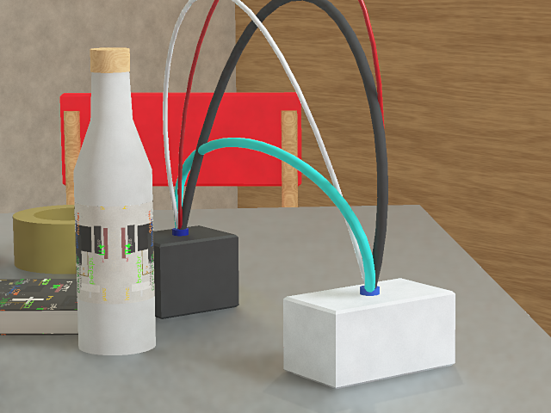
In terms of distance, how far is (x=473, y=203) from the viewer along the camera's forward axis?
15.693 feet

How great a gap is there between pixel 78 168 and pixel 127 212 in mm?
51

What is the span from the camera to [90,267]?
126.3 cm

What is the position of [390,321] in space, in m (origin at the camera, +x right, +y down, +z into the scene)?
(0.082, 0.082, 1.188)

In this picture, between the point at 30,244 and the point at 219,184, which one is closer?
the point at 30,244

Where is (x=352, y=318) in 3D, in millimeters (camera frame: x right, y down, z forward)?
(54, 79, 1167)

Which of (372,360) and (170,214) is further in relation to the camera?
(170,214)

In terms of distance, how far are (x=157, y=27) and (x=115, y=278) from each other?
4086 mm

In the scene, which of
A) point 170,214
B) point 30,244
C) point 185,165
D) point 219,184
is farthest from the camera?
point 219,184

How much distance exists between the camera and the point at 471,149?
476.7 cm

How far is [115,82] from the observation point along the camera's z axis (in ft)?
4.107

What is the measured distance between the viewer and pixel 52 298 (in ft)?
4.500

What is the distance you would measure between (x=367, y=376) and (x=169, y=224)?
0.689 m

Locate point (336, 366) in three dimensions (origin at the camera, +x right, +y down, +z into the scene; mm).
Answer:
(42, 112, 1164)

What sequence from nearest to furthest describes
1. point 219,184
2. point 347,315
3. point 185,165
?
1. point 347,315
2. point 185,165
3. point 219,184

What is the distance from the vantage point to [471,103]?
4.747 m

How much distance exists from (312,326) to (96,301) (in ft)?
0.597

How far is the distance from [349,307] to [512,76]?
3.529 metres

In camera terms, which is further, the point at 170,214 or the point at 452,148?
the point at 452,148

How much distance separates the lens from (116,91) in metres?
1.253

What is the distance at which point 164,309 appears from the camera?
1.385 meters

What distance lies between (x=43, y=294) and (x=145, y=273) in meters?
0.151

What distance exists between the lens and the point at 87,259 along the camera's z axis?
4.146 ft
